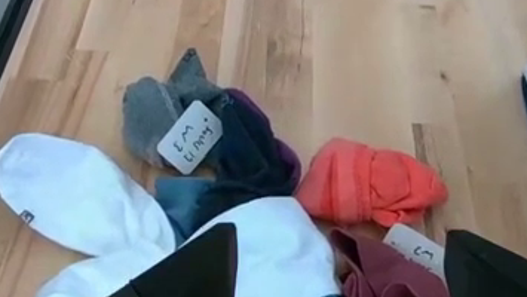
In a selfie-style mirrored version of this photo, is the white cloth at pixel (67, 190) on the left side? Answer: no
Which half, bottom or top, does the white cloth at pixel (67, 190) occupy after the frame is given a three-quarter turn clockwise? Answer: bottom
